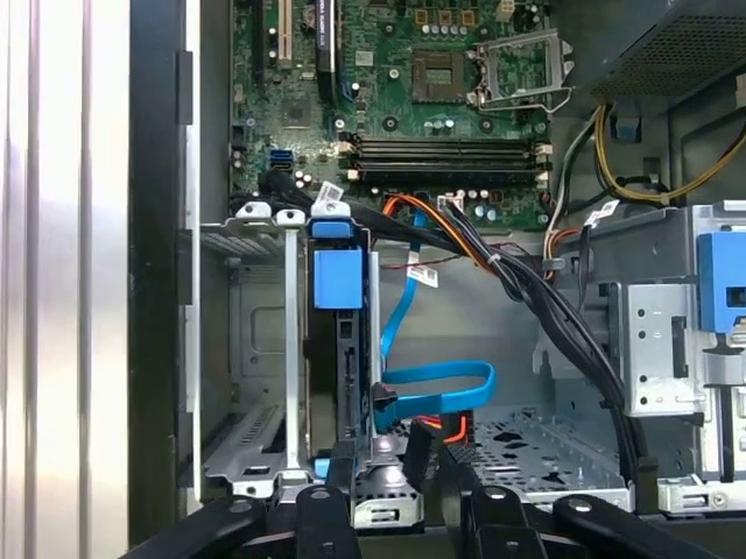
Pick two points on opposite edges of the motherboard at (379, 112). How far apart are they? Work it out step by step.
Actual size ≈ 24.2 cm
Edges: (233, 110), (548, 116)
Apparent size = √((548 - 233)² + (116 - 110)²) = 315 px
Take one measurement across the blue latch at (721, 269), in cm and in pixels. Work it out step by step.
Actual size ≈ 4.5 cm
Edges: (721, 232), (721, 332)
Apparent size = 332 - 232 = 100 px
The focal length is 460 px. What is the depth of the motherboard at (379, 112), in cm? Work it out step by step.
Depth = focal length · actual size / apparent size = 460 · 24.2 / 315 = 35.3 cm
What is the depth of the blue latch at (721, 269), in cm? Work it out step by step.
Depth = focal length · actual size / apparent size = 460 · 4.5 / 100 = 20.7 cm
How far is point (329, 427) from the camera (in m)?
0.21
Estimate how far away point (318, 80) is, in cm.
30.2
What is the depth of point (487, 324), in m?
0.37
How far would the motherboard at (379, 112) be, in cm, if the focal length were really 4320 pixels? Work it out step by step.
Depth = focal length · actual size / apparent size = 4320 · 24.2 / 315 = 331.9 cm
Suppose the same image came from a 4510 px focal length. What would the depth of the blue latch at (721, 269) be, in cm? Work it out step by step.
Depth = focal length · actual size / apparent size = 4510 · 4.5 / 100 = 202.9 cm
